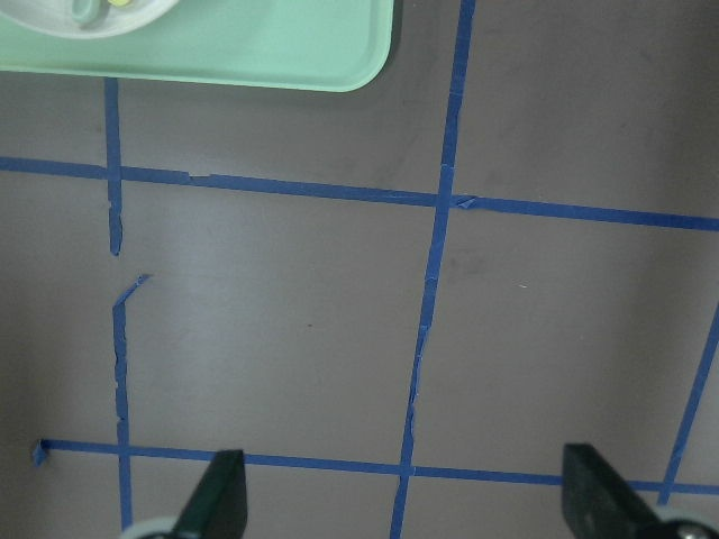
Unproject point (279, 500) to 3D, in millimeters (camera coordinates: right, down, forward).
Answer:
(-73, 204, 465)

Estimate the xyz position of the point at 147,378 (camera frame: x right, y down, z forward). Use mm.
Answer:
(-175, 89, 429)

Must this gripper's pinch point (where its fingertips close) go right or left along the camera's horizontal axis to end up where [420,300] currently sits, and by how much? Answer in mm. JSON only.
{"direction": "right", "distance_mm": 35}

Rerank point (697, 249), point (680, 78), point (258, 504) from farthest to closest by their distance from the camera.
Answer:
1. point (258, 504)
2. point (697, 249)
3. point (680, 78)

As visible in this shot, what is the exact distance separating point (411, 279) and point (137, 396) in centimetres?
24.7

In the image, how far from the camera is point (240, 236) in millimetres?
395

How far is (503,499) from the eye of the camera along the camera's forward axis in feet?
1.536

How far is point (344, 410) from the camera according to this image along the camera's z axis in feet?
1.443

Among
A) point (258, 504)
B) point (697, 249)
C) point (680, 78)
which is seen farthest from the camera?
point (258, 504)

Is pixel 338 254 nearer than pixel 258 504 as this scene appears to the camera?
Yes

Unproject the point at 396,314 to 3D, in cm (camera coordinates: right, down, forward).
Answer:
(2.8, 3.5, 41.6)

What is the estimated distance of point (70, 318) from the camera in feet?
1.354

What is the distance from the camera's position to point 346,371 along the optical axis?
429mm

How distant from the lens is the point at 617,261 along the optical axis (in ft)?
1.331

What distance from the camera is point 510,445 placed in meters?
0.452

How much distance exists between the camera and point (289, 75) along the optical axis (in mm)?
359

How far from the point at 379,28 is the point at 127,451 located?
396 millimetres

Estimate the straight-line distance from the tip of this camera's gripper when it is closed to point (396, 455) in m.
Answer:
0.311

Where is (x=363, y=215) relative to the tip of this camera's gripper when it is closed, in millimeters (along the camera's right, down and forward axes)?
(-10, -100, 232)

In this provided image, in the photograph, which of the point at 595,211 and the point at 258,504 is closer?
the point at 595,211

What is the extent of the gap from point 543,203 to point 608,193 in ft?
0.161

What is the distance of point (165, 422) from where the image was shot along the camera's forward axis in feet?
1.446

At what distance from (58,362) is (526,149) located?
1.322 ft

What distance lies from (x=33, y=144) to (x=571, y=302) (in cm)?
42.2

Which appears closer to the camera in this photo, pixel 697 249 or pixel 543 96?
pixel 543 96

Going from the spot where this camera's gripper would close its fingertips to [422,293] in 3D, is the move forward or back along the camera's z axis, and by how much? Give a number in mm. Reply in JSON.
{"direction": "forward", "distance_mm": 251}

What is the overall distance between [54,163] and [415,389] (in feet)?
1.070
